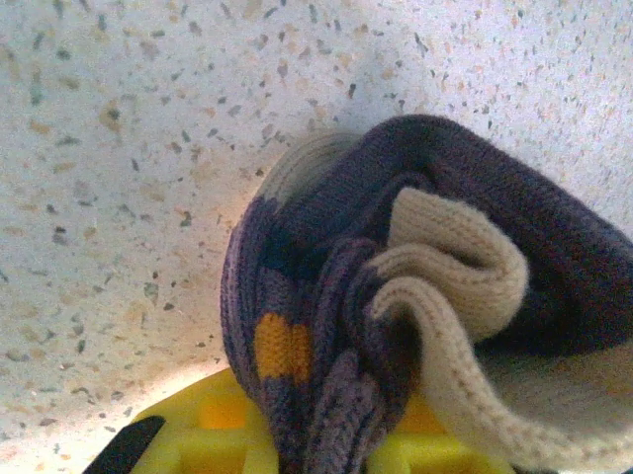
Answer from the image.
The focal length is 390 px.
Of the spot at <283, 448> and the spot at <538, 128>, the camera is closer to the spot at <283, 448>.
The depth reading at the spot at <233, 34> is 8.1 cm.
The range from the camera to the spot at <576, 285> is 6.1 cm.
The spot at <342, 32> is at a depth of 9.4 cm.
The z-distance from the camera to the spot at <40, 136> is 6.9 cm.
